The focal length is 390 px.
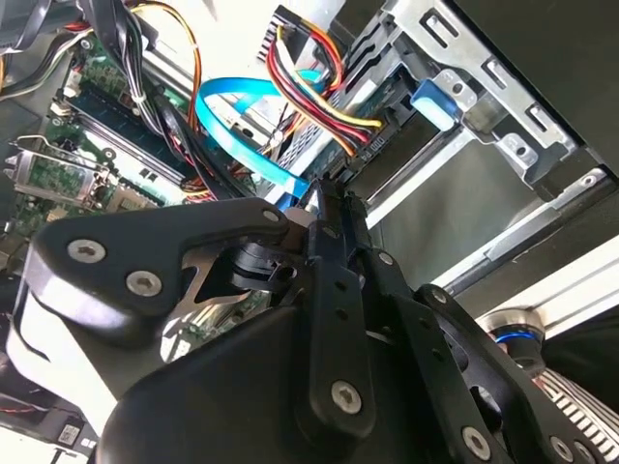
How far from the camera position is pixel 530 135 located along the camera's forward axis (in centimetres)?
13.6

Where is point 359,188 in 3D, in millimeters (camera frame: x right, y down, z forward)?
(22, -18, 164)

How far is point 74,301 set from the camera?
0.063m

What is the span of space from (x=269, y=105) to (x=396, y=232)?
13.5 centimetres

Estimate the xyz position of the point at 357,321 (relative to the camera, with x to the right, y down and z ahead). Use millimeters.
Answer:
(11, 19, 82)

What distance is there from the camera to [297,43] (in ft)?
0.483

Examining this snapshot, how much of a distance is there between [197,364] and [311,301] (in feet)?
0.095

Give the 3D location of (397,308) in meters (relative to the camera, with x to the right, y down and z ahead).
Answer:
(0.022, 0.020, 0.096)

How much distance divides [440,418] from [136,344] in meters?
0.055

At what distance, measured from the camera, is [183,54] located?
276mm

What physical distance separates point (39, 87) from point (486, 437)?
14.25 inches

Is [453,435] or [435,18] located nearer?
[453,435]

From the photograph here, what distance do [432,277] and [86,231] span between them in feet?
0.596

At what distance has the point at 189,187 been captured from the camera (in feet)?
0.838

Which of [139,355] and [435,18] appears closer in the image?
[139,355]

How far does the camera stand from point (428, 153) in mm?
151

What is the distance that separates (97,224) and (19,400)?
1.041ft

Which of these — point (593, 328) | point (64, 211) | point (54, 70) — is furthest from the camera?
point (593, 328)

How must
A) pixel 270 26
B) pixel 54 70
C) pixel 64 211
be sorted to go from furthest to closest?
pixel 64 211 → pixel 54 70 → pixel 270 26

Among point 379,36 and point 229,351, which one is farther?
point 379,36

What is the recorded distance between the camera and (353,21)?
11.1cm

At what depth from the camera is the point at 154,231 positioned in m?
0.082

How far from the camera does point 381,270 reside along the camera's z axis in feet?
0.390
